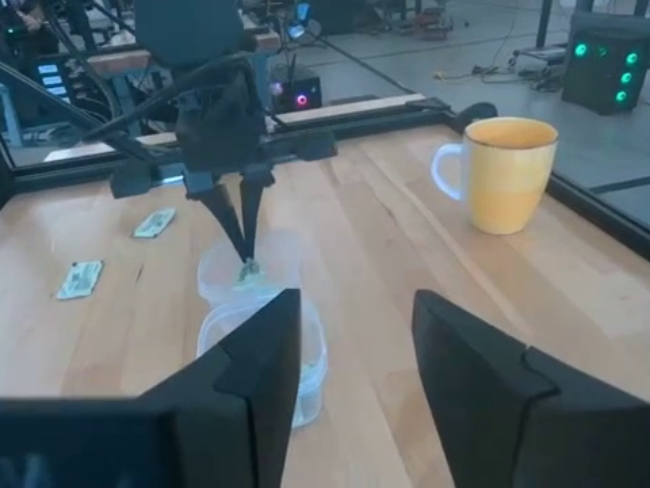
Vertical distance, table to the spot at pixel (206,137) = 17.3 centimeters
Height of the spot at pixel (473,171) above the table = 7.5 centimeters
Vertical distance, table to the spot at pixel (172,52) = 22.9 centimeters
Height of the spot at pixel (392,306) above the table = 0.0 centimeters
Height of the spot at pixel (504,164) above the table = 8.9 centimeters
